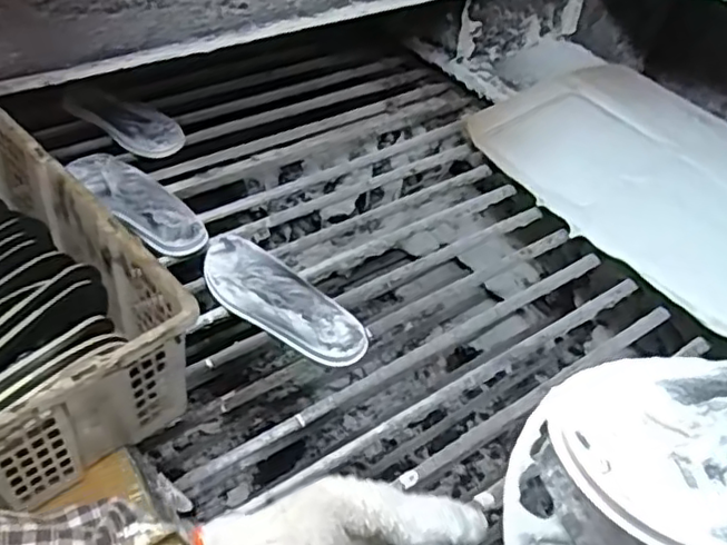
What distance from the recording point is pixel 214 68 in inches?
53.58

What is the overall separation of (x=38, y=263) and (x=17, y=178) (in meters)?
0.243

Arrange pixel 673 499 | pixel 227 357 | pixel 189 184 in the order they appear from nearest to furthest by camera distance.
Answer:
pixel 673 499 < pixel 227 357 < pixel 189 184

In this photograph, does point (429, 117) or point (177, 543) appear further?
point (429, 117)

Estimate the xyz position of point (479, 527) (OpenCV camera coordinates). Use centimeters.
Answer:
(7.3, 16.1, 43.8)

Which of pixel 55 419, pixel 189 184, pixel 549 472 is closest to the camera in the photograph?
pixel 549 472

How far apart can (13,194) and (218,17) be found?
1.253 ft

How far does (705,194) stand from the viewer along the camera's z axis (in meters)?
1.125

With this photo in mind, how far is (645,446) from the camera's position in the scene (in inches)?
12.54

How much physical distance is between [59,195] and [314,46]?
0.817m

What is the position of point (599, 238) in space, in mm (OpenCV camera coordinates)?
(362, -52, 1063)

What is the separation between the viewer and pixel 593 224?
108.1cm

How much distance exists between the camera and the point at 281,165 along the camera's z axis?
122.9 centimetres

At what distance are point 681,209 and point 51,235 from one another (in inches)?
36.09

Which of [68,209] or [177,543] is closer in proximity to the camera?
[177,543]

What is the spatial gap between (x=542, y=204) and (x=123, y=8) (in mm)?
680

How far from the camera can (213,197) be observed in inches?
44.00

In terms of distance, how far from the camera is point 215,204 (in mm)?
1094

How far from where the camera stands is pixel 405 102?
54.21 inches

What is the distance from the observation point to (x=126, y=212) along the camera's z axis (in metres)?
1.015

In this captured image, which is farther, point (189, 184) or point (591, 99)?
point (591, 99)

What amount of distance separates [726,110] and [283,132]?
1.132 metres

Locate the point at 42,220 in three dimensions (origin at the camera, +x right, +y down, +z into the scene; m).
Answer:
(-0.375, -0.061, 0.811)
